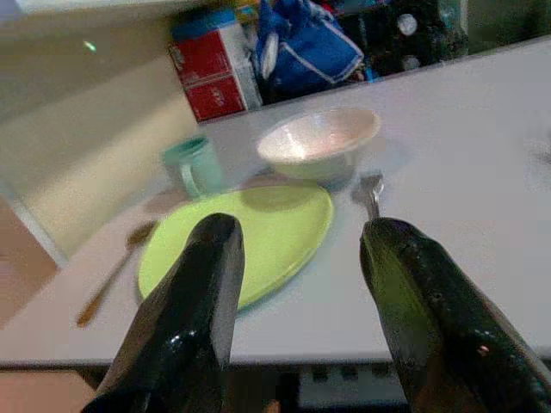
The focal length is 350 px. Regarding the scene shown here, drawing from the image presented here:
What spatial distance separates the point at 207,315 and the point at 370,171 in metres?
0.420

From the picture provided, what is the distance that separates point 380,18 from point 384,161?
745 mm

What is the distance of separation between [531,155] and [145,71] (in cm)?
73.9

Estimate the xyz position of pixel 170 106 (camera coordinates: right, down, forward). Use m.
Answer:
(-0.254, -0.233, 0.845)

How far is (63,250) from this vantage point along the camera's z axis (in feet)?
1.661

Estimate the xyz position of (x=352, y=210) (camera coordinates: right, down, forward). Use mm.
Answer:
(85, 9, 390)

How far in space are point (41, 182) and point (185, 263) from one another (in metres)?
0.522

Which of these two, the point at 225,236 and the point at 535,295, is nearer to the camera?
the point at 225,236

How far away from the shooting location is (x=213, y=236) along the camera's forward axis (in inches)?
3.21

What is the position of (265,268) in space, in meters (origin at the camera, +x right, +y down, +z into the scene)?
(-0.010, 0.063, 0.335)

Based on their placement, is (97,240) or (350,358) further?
(97,240)

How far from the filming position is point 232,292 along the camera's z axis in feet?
0.264

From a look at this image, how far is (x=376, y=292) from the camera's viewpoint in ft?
0.312

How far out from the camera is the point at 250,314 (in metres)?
0.299

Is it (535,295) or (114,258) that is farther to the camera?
(114,258)

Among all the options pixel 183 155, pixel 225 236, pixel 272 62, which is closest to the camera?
pixel 225 236

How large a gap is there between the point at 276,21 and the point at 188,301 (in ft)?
3.088

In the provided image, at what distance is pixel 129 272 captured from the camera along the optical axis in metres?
0.407

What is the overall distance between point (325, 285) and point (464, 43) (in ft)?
2.905

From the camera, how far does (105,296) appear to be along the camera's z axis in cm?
38.4

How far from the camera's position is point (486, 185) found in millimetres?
367

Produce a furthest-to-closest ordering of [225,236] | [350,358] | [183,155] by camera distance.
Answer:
[183,155] > [350,358] > [225,236]

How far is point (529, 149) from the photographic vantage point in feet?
1.310
